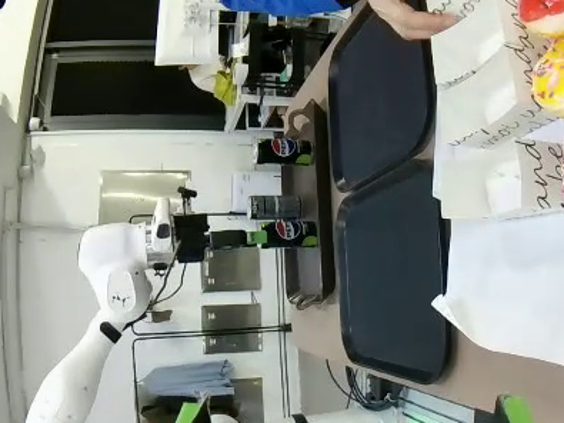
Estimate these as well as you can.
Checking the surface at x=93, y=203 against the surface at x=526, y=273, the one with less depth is the surface at x=526, y=273.
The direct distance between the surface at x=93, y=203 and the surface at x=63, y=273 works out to 0.61 m.
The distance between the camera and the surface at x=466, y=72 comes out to 0.40 m.
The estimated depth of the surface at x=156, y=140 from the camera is 4.26 m.
